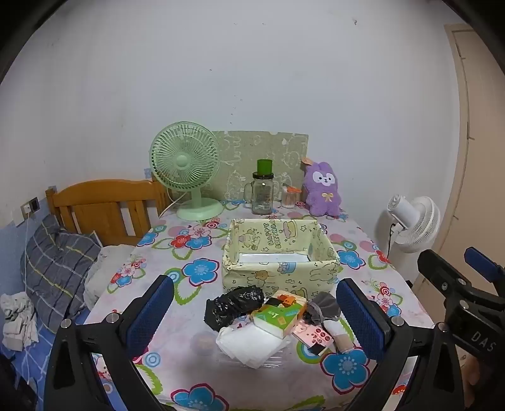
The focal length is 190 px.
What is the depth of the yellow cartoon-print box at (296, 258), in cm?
31.3
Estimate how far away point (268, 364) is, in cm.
22.8
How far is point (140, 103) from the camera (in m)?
0.594
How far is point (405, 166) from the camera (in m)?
0.744
